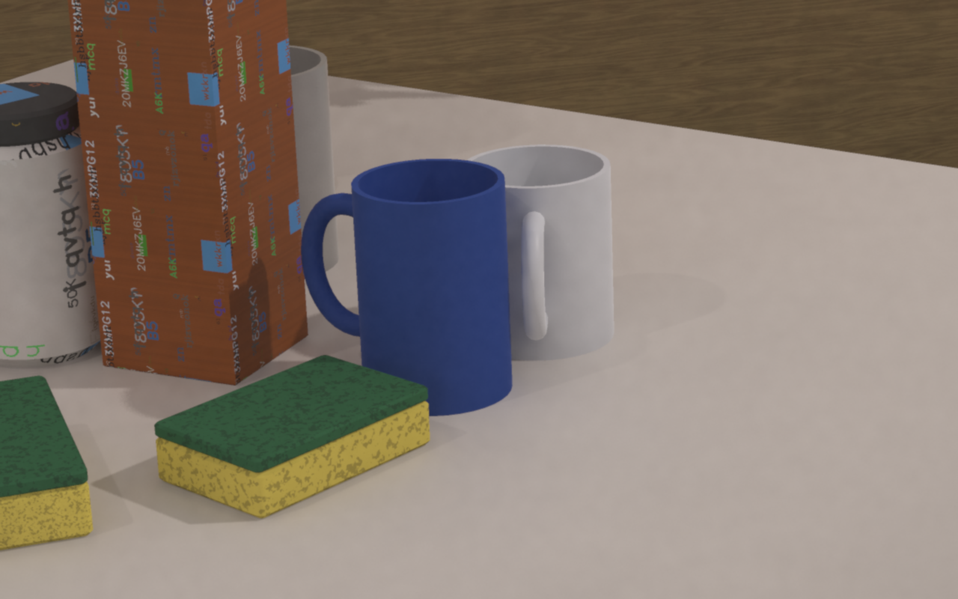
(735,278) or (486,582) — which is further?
(735,278)

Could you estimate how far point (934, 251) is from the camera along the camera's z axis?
1276 mm

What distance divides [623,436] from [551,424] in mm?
34

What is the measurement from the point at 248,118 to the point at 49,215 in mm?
105

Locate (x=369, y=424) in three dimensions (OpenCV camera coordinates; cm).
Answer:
(-4.5, 5.2, 103.4)

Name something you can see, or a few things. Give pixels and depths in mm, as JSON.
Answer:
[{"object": "sponge", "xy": [292, 434], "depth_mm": 1013}]

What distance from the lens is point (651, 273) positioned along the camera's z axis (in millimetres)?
1260

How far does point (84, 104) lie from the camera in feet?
3.681

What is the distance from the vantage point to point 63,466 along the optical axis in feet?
3.231

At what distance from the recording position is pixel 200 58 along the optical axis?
1.087 metres

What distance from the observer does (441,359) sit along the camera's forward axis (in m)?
1.085

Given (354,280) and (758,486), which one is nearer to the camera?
(758,486)

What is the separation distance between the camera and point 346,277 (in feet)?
4.177

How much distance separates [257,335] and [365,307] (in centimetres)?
7.6

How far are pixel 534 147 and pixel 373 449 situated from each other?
213 millimetres

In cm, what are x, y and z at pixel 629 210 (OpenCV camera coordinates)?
(8.2, -4.9, 136.0)

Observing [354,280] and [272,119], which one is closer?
[272,119]

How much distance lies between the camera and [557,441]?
3.487ft
